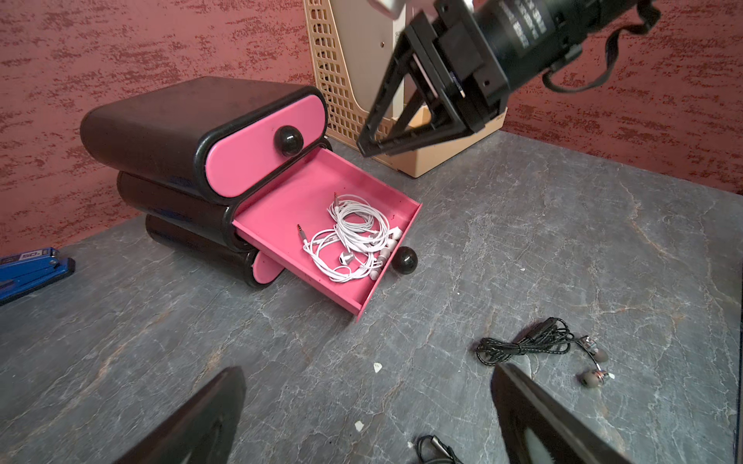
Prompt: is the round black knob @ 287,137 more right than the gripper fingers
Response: no

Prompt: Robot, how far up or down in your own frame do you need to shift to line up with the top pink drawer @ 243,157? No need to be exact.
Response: up by 33 millimetres

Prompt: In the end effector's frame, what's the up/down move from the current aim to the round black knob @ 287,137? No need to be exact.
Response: up by 46 millimetres

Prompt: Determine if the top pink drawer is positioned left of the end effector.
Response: yes

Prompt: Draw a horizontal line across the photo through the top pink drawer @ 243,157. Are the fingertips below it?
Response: yes

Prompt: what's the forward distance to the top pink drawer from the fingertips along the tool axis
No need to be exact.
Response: 189 millimetres

